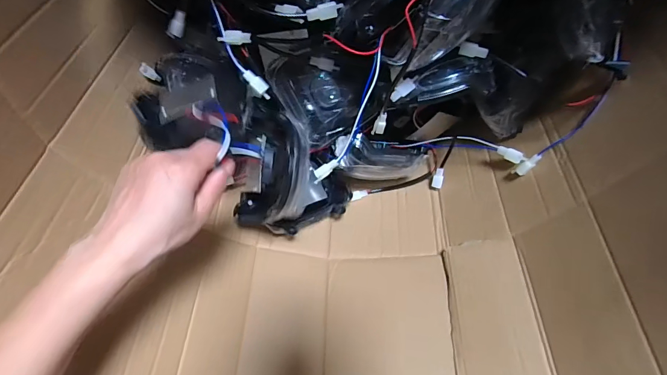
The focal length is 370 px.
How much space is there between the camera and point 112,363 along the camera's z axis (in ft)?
1.13

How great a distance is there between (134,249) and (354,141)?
0.31 meters

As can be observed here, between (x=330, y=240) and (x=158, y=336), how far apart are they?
249mm

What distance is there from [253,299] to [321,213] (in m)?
0.15

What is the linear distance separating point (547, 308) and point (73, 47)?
1.821 ft

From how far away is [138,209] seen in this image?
0.825 feet

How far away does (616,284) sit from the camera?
332 mm

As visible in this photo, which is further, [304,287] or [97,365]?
[304,287]

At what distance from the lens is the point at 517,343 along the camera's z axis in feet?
1.29

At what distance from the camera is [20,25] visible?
1.034 ft

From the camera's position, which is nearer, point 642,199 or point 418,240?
point 642,199

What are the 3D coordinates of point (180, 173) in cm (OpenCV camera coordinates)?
(-10.7, -1.0, 26.1)

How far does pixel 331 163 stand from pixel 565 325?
0.957 feet

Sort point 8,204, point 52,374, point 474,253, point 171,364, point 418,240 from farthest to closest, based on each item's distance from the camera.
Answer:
1. point 418,240
2. point 474,253
3. point 171,364
4. point 8,204
5. point 52,374

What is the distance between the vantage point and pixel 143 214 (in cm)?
25.1

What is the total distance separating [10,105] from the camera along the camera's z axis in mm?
313

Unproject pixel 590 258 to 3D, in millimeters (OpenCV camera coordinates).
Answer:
(247, 68, 358)

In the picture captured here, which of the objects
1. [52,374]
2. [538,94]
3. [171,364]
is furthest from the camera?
[538,94]

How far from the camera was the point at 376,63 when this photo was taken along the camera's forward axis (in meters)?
0.38

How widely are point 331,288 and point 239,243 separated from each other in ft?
0.45

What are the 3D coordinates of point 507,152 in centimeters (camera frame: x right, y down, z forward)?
(21.7, -4.4, 46.3)

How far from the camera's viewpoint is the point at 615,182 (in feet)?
1.16

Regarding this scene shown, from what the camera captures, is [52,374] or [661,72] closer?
[52,374]
